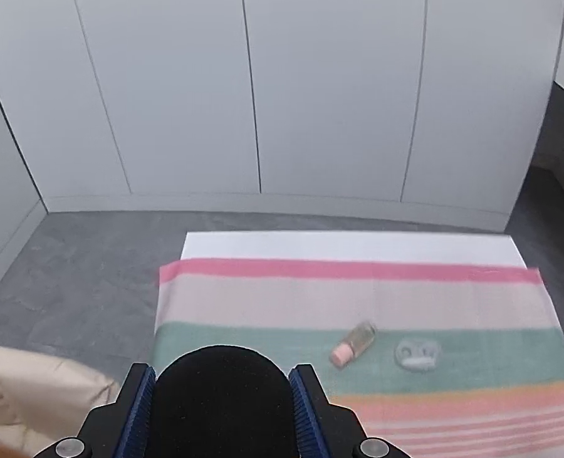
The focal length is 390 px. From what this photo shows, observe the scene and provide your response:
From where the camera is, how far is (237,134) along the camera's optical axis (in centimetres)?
115.5

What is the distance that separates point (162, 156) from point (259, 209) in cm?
37.8

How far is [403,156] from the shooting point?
45.51 inches

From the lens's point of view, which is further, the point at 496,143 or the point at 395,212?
the point at 395,212

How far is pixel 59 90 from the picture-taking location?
105.1cm

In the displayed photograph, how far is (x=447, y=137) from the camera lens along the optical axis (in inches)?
42.99

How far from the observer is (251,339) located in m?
0.443

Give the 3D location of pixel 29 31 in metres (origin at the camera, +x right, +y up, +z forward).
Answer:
(-0.741, 0.659, 0.900)

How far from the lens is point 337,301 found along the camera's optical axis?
1.600 feet

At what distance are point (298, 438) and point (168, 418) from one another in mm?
40

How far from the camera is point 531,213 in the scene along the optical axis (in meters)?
1.385

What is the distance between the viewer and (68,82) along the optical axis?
1034 mm

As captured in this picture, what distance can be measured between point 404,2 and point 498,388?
90.0cm

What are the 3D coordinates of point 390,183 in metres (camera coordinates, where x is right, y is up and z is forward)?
(0.355, 0.154, 1.224)

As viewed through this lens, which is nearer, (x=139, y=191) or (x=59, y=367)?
(x=59, y=367)

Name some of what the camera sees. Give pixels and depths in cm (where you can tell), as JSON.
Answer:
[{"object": "round black sponge ball", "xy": [219, 431], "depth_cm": 10.0}, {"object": "clear round case", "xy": [417, 354]}, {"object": "striped cloth", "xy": [460, 419], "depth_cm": 36.0}, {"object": "small pink-capped vial", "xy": [355, 344], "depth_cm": 43.1}]

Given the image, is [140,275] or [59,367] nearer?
[59,367]

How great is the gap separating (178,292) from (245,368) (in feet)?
1.323
